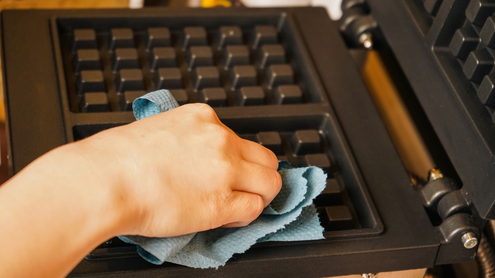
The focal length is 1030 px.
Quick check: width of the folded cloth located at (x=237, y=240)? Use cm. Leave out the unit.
14
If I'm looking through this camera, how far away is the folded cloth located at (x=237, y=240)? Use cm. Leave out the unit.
75
